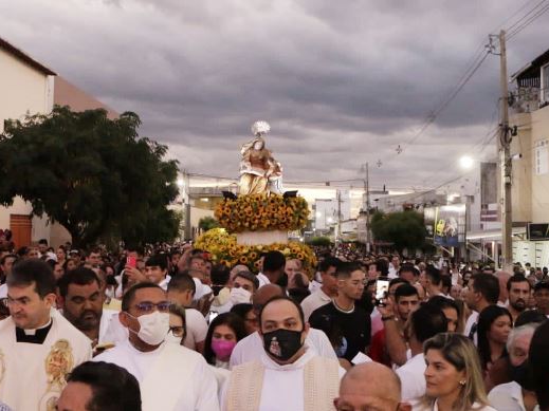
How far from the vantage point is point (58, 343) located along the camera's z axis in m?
4.31

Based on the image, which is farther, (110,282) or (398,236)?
(398,236)

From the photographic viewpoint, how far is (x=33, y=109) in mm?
32052

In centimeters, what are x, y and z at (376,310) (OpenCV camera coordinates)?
(104, 108, 768)

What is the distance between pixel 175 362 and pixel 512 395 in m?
1.95

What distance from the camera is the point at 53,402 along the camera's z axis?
163 inches

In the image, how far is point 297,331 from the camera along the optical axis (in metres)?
4.21

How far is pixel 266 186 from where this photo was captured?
53.0 ft

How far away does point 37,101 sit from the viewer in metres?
32.4

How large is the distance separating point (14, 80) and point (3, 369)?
2822cm

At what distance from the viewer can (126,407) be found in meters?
2.72

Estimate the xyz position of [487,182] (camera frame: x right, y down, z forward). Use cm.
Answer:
(1076, -118, 3787)

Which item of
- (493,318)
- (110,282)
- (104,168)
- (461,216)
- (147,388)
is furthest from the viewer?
(461,216)

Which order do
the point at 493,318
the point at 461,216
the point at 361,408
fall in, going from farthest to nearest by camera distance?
the point at 461,216, the point at 493,318, the point at 361,408

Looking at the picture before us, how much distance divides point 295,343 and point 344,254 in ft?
91.0

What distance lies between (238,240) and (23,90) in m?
19.5

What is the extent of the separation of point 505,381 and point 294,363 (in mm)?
1502

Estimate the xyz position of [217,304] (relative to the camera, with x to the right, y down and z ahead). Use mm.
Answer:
(-567, 986, 7375)

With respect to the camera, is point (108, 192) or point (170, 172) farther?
point (170, 172)

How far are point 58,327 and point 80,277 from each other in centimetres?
139

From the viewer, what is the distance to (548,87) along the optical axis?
33329 mm

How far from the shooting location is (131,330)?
4.22m

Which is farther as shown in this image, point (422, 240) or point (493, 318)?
point (422, 240)
